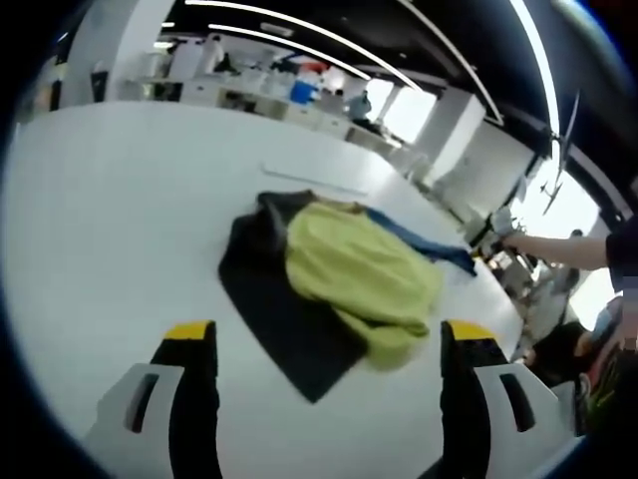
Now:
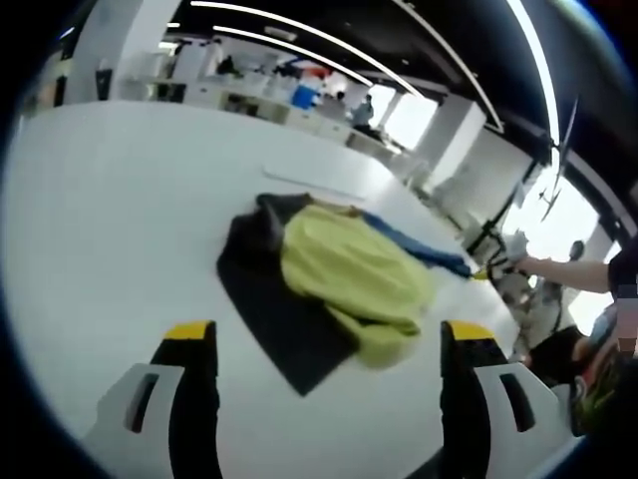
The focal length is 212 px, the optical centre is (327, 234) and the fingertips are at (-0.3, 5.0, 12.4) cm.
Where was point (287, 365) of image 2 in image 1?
[292, 368]
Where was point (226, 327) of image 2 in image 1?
[229, 330]
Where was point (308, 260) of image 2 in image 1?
[313, 261]
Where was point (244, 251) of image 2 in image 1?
[247, 253]
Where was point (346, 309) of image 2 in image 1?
[353, 311]
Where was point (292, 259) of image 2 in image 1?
[297, 260]
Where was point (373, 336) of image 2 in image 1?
[381, 338]
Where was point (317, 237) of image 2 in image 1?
[321, 235]
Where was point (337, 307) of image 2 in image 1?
[344, 309]
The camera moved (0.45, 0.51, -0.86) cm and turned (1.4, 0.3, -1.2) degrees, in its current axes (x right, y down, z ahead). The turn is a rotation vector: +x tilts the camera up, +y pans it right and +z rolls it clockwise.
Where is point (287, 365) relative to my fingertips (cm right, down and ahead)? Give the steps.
Same point in image 1: (292, 368)
Lens distortion: too large to triangulate
Depth: about 17.1 cm
Right of the camera: about -3.8 cm
Down from the camera: about 12.4 cm
Offset = (right, down, depth) - fingertips = (-3.8, 12.4, 17.1) - (-0.3, 5.0, 12.4) = (-3.5, 7.4, 4.7) cm
If I closed now, would that point be between the fingertips? no
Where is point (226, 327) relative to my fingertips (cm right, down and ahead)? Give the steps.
Same point in image 1: (229, 330)
Lens distortion: too large to triangulate
Depth: about 17.4 cm
Right of the camera: about -9.7 cm
Down from the camera: about 9.0 cm
Offset = (right, down, depth) - fingertips = (-9.7, 9.0, 17.4) - (-0.3, 5.0, 12.4) = (-9.4, 4.0, 5.0) cm
If I closed now, would that point be between the fingertips? no
